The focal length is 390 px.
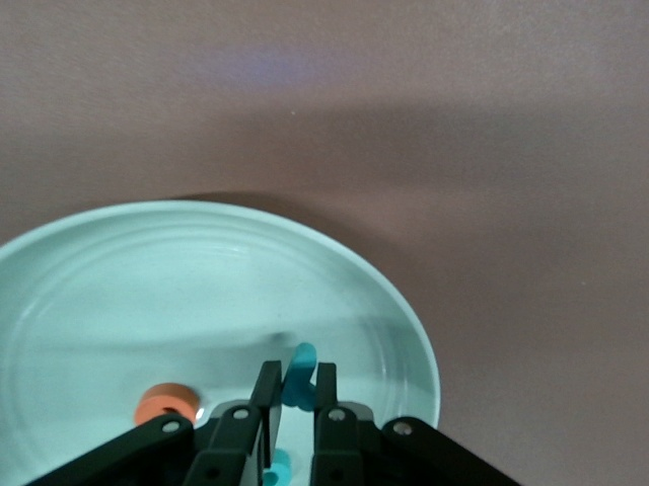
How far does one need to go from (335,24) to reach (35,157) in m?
0.115

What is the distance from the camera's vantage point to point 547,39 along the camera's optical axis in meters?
0.145

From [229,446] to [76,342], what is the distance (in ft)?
0.304

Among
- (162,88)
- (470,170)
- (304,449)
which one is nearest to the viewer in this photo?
(162,88)

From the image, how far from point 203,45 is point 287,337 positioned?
117 millimetres

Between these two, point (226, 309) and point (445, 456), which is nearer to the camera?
point (445, 456)

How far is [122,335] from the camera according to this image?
15.9cm

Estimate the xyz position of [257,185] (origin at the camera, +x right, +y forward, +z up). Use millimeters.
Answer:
(-27, 150, 22)

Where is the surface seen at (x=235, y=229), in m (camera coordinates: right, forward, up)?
(-0.033, 0.140, 0.005)

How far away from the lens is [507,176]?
16.2 centimetres

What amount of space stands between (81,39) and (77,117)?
2.5 cm

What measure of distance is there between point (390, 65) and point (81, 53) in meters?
0.105

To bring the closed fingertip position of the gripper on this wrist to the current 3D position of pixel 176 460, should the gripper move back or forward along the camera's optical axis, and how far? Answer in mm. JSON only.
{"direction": "back", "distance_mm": 59}

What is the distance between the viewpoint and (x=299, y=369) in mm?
152

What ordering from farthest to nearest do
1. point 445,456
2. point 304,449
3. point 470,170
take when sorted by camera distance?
point 304,449 → point 470,170 → point 445,456

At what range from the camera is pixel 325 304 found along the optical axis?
0.538 feet

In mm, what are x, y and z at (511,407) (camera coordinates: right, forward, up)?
(98, 208, -87)

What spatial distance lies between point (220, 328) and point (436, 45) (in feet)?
0.454

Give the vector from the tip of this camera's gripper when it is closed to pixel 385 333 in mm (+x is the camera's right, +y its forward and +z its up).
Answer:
(36, 1, 22)

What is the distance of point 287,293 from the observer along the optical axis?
160 millimetres

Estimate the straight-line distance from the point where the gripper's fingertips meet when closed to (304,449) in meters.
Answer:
0.049

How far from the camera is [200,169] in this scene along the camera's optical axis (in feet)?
0.477

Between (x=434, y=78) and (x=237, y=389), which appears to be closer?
(x=434, y=78)

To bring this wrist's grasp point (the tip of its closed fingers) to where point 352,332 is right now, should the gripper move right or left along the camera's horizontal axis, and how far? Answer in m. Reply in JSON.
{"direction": "right", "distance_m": 0.022}

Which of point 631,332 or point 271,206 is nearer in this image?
point 271,206

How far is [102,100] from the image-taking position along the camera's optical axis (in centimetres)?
13.3

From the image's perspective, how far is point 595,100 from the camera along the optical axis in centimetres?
15.6
